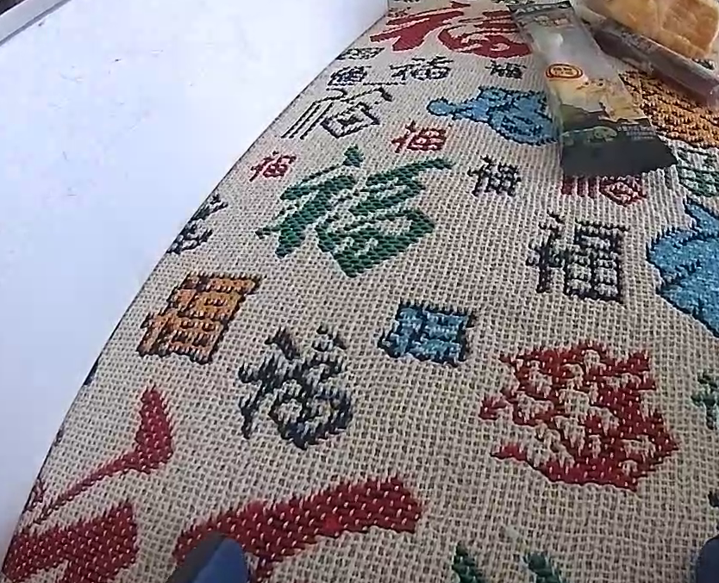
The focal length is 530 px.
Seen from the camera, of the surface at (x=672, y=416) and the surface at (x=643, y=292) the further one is the surface at (x=643, y=292).
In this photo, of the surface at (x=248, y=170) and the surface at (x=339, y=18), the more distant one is the surface at (x=339, y=18).
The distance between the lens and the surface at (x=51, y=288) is 13.8 cm.
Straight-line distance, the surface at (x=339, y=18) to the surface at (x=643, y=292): 23.7 cm.
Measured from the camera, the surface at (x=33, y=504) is 12.7 cm away.
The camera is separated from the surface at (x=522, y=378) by 12.8 cm.
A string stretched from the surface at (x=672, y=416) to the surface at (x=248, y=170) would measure 18.4 cm.
